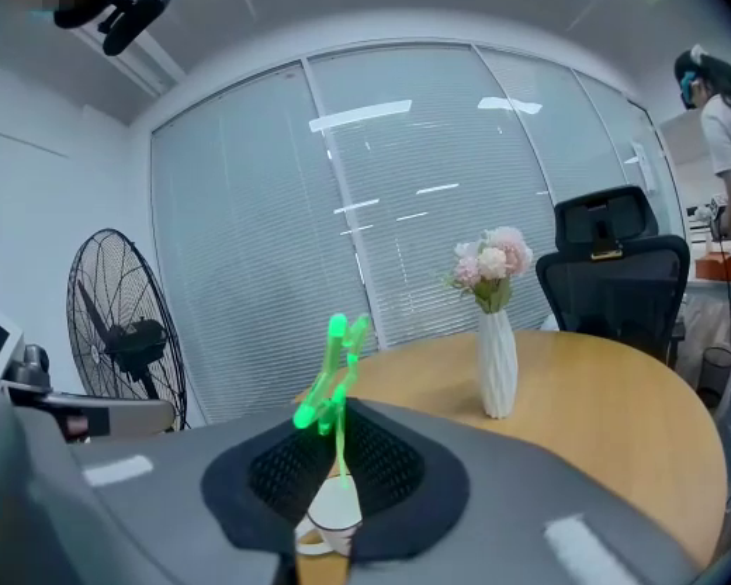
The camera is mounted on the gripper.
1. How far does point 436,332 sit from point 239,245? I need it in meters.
As the crow flies, point 239,245 to point 436,332 is 0.992 m.
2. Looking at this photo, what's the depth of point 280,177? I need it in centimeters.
Point 280,177 has a depth from the camera of 87.4 cm.
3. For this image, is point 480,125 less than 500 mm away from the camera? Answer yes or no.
No.
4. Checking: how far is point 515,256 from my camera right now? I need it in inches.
Looking through the camera, point 515,256 is about 11.5 in away.
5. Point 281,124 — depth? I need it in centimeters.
Point 281,124 sits 85.7 cm from the camera.
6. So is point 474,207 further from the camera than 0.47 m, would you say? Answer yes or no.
Yes.
